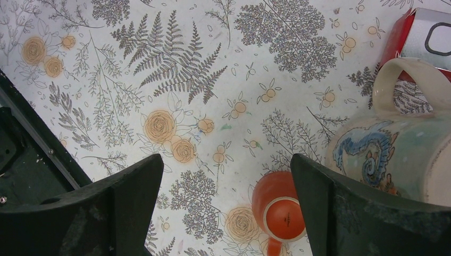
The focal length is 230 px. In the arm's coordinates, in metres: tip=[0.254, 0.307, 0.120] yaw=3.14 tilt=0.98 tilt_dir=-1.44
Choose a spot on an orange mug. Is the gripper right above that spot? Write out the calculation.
Orange mug: pixel (276, 208)
Going straight down, the gripper lands at: (246, 156)
Gap right in the picture ≈ 0.031 m
Gap up in the picture ≈ -0.043 m
Picture right, in the arm's axes = (cos(yaw), sin(yaw)) = (cos(3.14), sin(3.14)) = (-1.000, 0.002)
Picture up, in the arm's axes = (-sin(yaw), cos(yaw)) = (-0.002, -1.000)
Move = gap right * picture right + gap up * picture up = 0.031 * (-1.000, 0.002) + (-0.043) * (-0.002, -1.000) = (-0.031, 0.043) m
New position = tip + move = (0.254, 0.307) + (-0.031, 0.043) = (0.223, 0.350) m
Distance to move = sqrt((-0.031)^2 + 0.043^2) = 0.053 m
Lined up (within 0.02 m)? 0.053 >= 0.02, so no
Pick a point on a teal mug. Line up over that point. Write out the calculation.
Teal mug: pixel (389, 149)
Going straight down, the gripper lands at: (246, 156)
Gap right in the picture ≈ 0.096 m
Gap up in the picture ≈ 0.005 m
Picture right, in the arm's axes = (cos(yaw), sin(yaw)) = (cos(3.14), sin(3.14)) = (-1.000, 0.002)
Picture up, in the arm's axes = (-sin(yaw), cos(yaw)) = (-0.002, -1.000)
Move = gap right * picture right + gap up * picture up = 0.096 * (-1.000, 0.002) + 0.005 * (-0.002, -1.000) = (-0.096, -0.005) m
New position = tip + move = (0.254, 0.307) + (-0.096, -0.005) = (0.158, 0.302) m
Distance to move = sqrt((-0.096)^2 + (-0.005)^2) = 0.096 m
Lined up already (within 0.02 m)? 0.096 >= 0.02, so no
